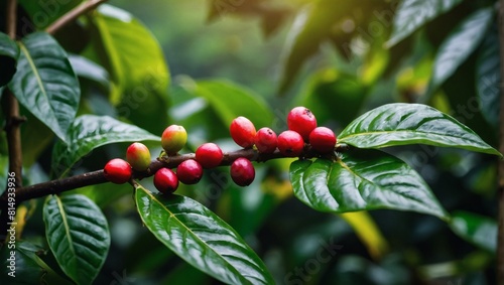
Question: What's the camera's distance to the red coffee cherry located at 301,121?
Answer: It's 16.5 inches away.

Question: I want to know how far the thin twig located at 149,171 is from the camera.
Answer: 16.4 inches or so.

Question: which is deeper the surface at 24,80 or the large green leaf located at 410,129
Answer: The surface at 24,80, by depth.

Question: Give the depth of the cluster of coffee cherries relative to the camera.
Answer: Roughly 16.2 inches from the viewpoint.

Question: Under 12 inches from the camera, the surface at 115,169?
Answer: No.

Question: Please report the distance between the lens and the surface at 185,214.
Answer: 16.0 inches, roughly.

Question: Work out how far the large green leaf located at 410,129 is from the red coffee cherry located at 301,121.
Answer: The distance is about 2.3 inches.

